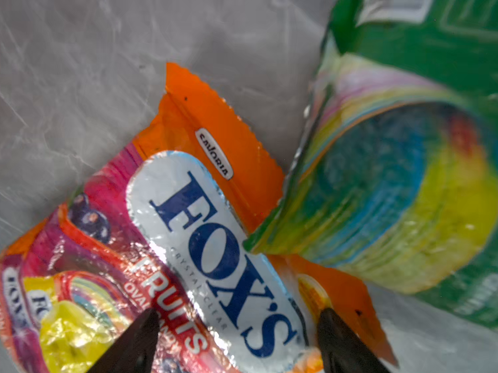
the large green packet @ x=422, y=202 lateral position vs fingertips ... Right 0.047 metres
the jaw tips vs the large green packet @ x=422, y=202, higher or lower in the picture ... Lower
